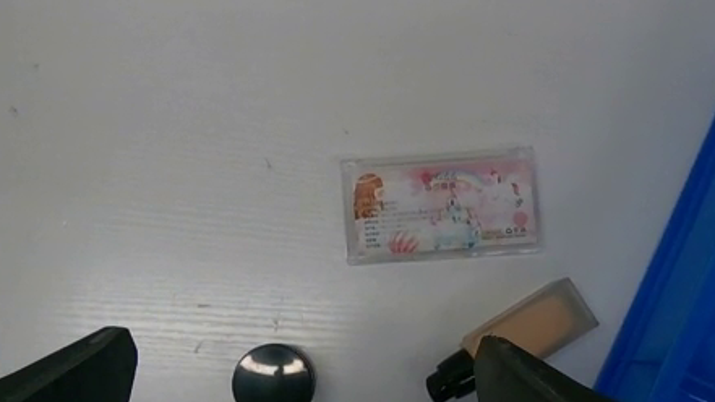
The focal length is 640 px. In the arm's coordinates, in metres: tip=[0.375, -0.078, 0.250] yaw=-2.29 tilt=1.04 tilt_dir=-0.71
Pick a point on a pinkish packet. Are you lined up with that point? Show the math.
Pinkish packet: at (428, 205)
Where the gripper would land, going straight down: (322, 365)
Error right in the image: about 0.063 m
Error up in the image: about 0.096 m
Image right, in the arm's axes = (cos(yaw), sin(yaw)) = (cos(-2.29), sin(-2.29)) = (-0.659, -0.752)
Image up, in the arm's axes = (-sin(yaw), cos(yaw)) = (0.752, -0.659)
Move = error right * image right + error up * image up = 0.063 * (-0.659, -0.752) + 0.096 * (0.752, -0.659) = (0.031, -0.111) m
Target = tip + move = (0.375, -0.078) + (0.031, -0.111) = (0.406, -0.189) m
Distance to move = sqrt(0.031^2 + (-0.111)^2) = 0.115 m
Lined up (within 0.02 m)? 0.115 >= 0.02, so no
